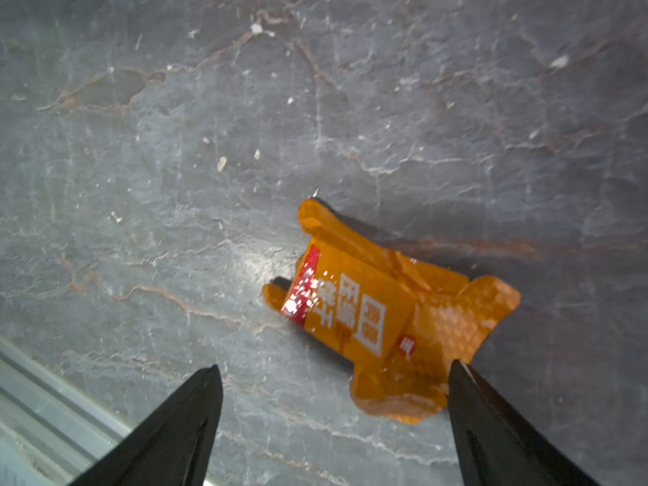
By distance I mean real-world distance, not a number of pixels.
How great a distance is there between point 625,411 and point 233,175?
169mm

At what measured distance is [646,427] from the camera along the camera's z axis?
0.090 metres

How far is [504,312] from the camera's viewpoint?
93 millimetres

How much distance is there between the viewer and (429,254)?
103mm

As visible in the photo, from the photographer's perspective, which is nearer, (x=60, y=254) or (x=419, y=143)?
(x=419, y=143)

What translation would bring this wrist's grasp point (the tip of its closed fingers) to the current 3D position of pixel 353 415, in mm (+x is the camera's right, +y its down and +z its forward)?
(11, 24, 27)

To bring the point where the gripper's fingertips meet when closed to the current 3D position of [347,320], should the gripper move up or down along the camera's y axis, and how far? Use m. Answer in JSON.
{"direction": "up", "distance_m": 0.022}

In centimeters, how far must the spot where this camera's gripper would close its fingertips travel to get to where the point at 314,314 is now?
2.5

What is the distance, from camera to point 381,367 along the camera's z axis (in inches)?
3.94

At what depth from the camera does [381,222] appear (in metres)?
0.107

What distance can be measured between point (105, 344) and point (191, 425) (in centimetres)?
13.0

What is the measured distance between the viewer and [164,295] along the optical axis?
15.0 centimetres

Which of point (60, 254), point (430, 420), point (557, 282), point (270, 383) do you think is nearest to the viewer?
point (557, 282)

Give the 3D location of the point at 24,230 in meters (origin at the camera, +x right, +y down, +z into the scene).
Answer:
(-0.194, -0.008, 0.181)

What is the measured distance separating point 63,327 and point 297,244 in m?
0.176

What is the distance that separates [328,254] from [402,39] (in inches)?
3.05

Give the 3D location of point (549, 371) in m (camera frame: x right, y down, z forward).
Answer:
(0.081, 0.043, 0.097)

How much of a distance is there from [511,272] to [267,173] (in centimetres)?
10.3

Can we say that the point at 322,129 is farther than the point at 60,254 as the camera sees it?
No

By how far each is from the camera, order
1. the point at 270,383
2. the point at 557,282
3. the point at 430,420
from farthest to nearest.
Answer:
1. the point at 270,383
2. the point at 430,420
3. the point at 557,282

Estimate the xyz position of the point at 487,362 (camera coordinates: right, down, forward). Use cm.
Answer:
(6.2, 4.2, 10.3)

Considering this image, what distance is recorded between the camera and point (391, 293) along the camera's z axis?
9.6 centimetres

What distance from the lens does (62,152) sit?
160mm

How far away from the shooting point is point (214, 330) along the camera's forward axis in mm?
142

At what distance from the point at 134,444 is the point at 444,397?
0.310ft

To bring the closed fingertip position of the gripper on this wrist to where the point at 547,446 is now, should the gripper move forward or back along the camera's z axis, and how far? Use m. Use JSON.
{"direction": "back", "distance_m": 0.036}

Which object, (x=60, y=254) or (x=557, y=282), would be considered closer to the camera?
(x=557, y=282)
